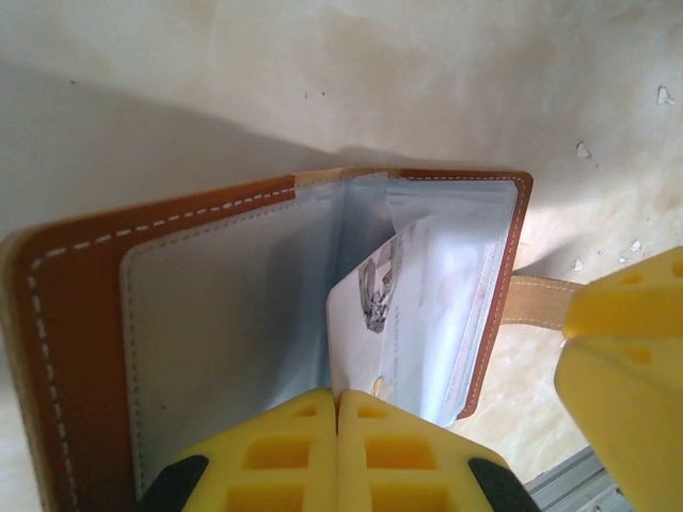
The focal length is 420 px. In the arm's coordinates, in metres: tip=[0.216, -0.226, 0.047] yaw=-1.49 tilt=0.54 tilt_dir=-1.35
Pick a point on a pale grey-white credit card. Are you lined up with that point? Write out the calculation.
Pale grey-white credit card: at (366, 320)
Spot straight below the gripper: (284, 348)
Error right in the picture ≈ 0.012 m
Error up in the picture ≈ 0.016 m
Picture right, in the arm's axes = (cos(yaw), sin(yaw)) = (cos(-1.49), sin(-1.49)) = (0.081, -0.997)
Picture up, in the arm's axes = (-sin(yaw), cos(yaw)) = (0.997, 0.081)
Move = error right * picture right + error up * picture up = 0.012 * (0.081, -0.997) + 0.016 * (0.997, 0.081) = (0.017, -0.011) m
Target = tip + move = (0.216, -0.226) + (0.017, -0.011) = (0.233, -0.237) m
Distance to move = sqrt(0.017^2 + (-0.011)^2) = 0.02025 m
Lined up (within 0.02 m)? 0.02025 >= 0.02, so no
